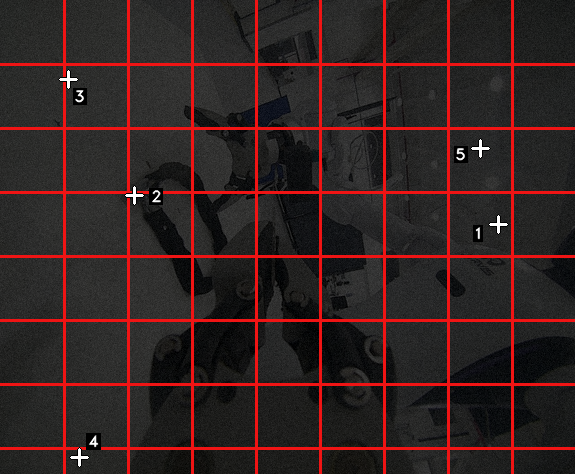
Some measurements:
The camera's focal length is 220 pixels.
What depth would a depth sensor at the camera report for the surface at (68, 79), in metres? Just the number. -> 0.2
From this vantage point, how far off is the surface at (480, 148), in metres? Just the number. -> 3.5
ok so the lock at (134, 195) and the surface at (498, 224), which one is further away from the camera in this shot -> surface at (498, 224)
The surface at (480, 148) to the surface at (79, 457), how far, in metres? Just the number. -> 5.3
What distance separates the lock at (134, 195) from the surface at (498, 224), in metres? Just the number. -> 5.2
